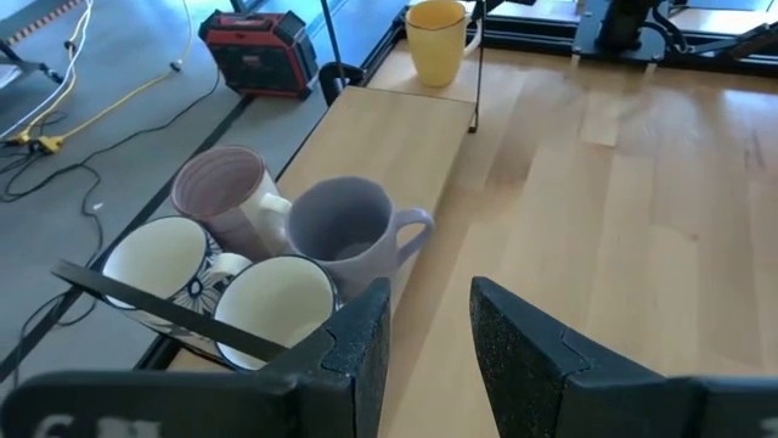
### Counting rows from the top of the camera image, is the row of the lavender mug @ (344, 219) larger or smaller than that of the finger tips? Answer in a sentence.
The row number is smaller for the lavender mug @ (344, 219).

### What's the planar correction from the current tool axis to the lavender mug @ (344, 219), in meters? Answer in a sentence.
The alignment correction needed for the lavender mug @ (344, 219) in the gripper's frame is 0.054 meters left and 0.062 meters down.

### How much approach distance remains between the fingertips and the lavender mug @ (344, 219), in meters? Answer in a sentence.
Ignoring sideways offset, the lavender mug @ (344, 219) is ahead of the fingertips along the gripper's pointing direction by 0.237 meters.

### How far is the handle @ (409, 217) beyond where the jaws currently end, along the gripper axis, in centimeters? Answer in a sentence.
Looking down the gripper's axis, the fingertips are behind the handle @ (409, 217) by 20.8 centimeters.

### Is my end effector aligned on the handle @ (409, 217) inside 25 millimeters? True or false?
False

